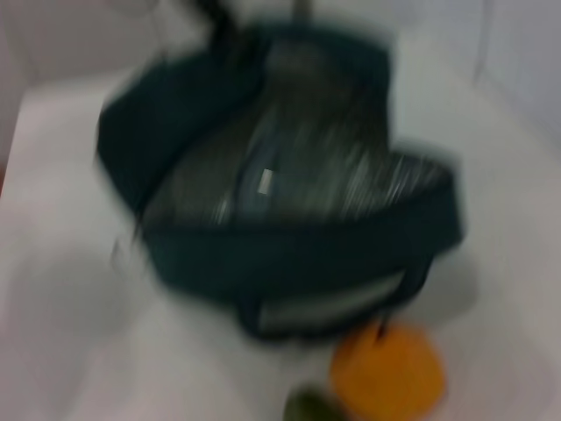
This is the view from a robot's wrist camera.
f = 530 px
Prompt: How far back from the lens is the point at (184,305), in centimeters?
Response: 47.3

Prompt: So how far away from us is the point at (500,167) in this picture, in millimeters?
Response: 591

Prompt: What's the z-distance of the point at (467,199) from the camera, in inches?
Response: 22.1

